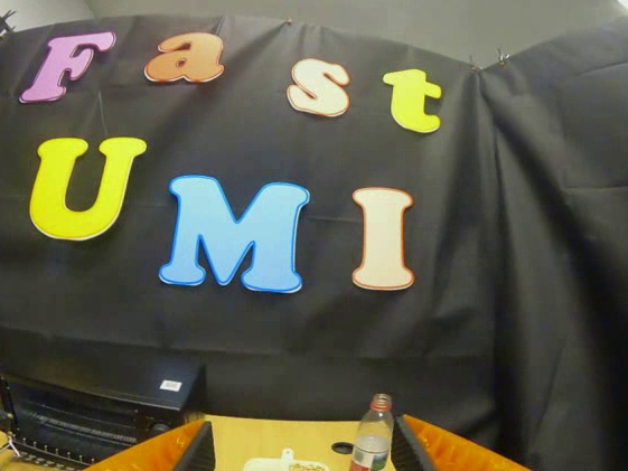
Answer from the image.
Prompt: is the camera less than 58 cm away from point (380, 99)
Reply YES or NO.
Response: NO

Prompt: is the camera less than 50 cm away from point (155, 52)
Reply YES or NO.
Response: NO

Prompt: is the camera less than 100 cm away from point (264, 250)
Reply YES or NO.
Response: YES

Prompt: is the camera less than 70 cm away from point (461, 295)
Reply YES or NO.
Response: NO

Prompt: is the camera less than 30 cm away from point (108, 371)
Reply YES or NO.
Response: NO

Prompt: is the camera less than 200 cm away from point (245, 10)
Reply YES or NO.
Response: YES

